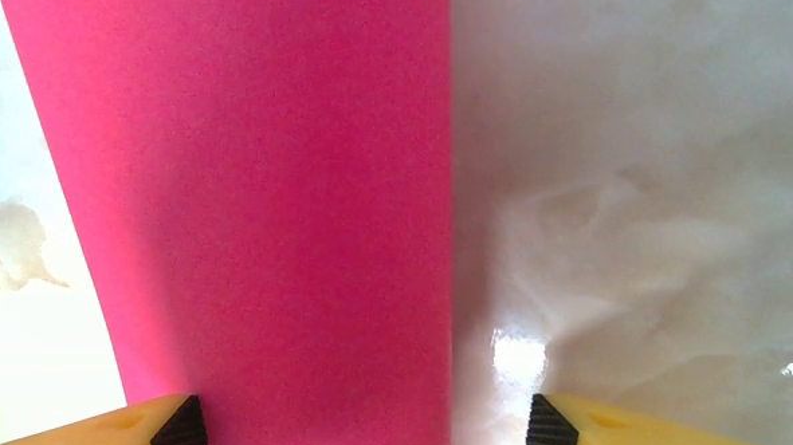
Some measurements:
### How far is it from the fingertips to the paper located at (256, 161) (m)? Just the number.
0.050

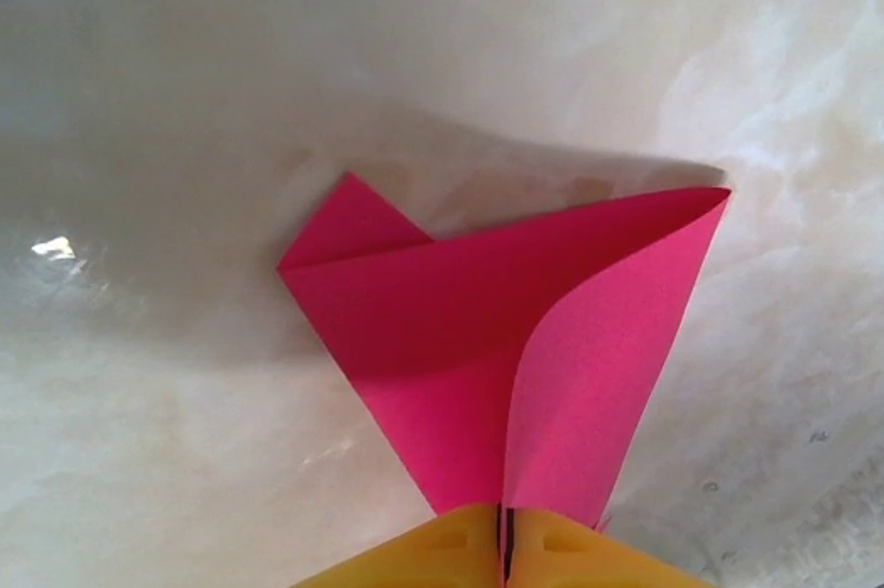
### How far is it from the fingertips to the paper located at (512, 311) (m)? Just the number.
0.033

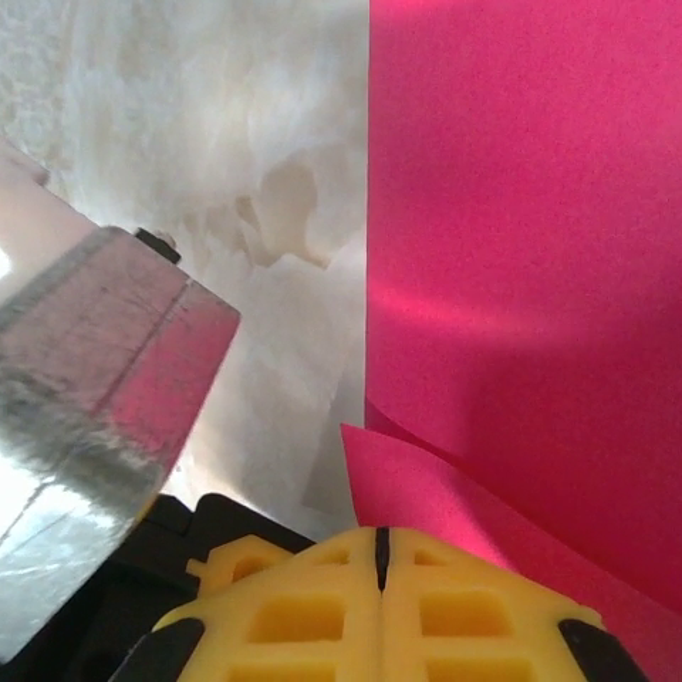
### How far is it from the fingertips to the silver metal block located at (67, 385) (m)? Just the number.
0.059

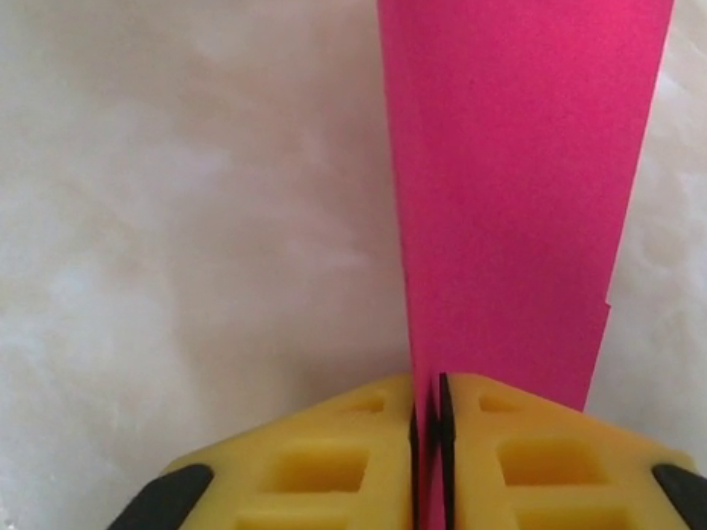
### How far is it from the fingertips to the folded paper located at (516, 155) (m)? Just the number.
0.052

